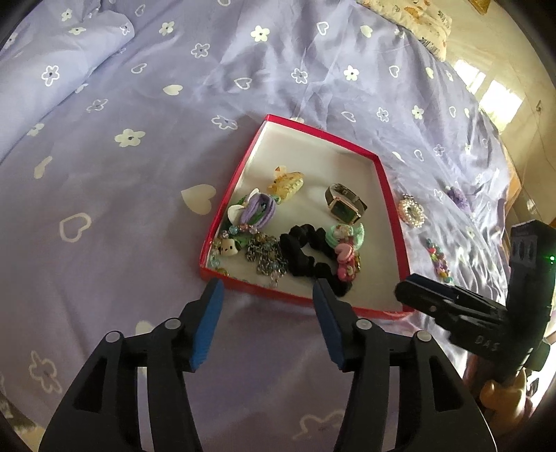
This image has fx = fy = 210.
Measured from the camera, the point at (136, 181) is 19.7 centimetres away.
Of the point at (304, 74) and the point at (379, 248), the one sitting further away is the point at (304, 74).
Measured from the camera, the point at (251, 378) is 12.5 centimetres away.
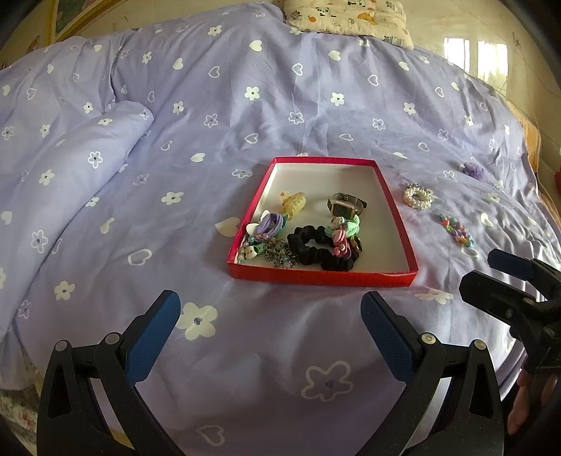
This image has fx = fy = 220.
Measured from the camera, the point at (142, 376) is 5.9 centimetres away.
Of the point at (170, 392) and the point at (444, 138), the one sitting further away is the point at (444, 138).
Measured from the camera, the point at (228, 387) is 14.1 centimetres away.
